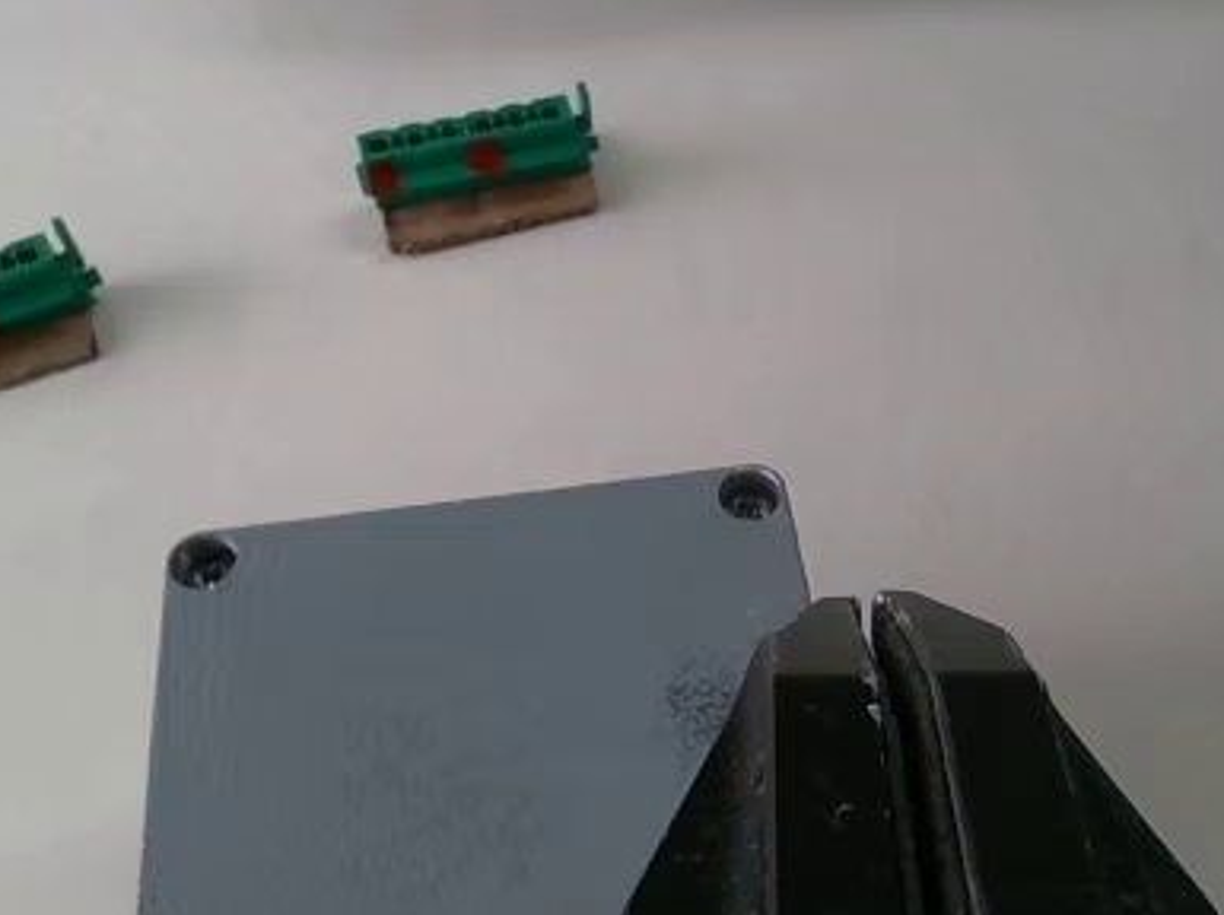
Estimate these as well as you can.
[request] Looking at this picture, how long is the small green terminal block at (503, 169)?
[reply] 0.047 metres
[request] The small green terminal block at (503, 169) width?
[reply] 0.024 metres
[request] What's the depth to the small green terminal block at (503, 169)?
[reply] 0.255 metres
